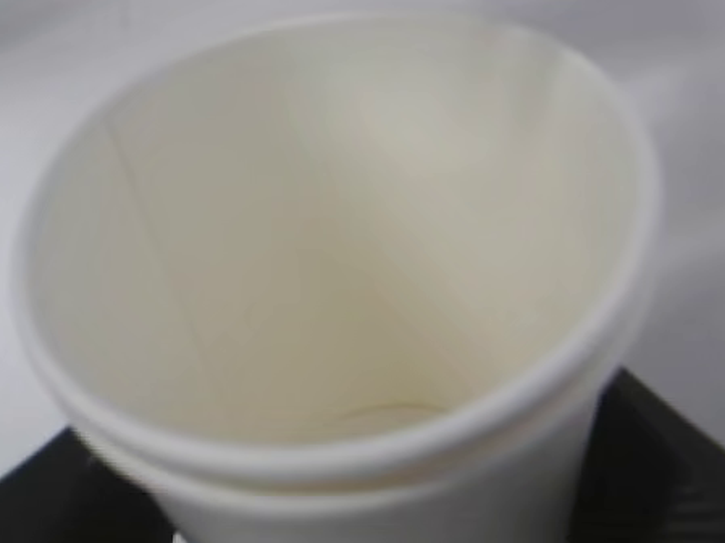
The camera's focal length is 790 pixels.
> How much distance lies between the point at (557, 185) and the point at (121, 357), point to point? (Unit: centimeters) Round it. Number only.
6
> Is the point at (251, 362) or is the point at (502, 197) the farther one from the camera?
point at (251, 362)
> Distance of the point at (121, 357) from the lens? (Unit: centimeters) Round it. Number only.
11
